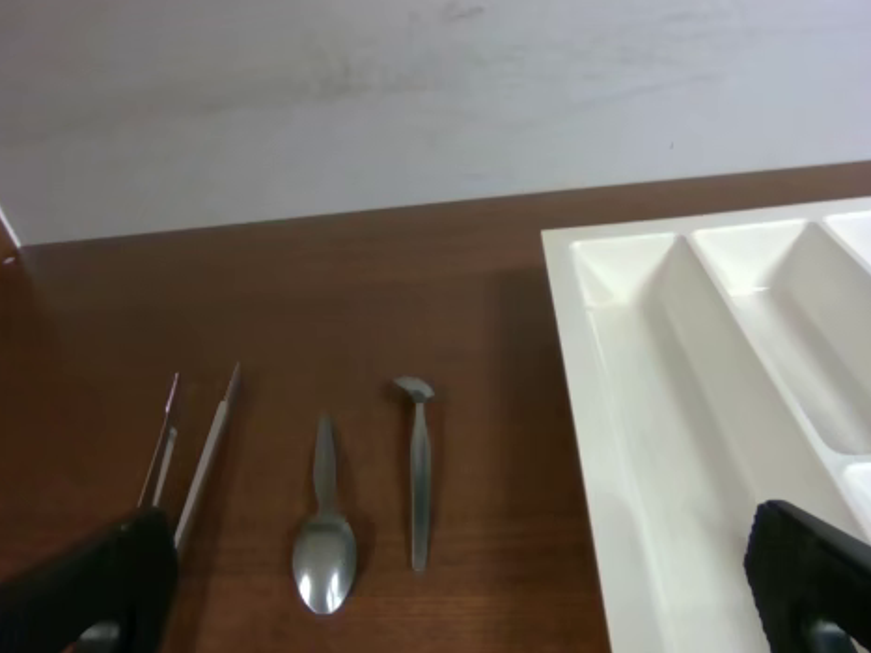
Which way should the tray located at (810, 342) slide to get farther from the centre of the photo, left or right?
right
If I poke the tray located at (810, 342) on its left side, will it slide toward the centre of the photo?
no
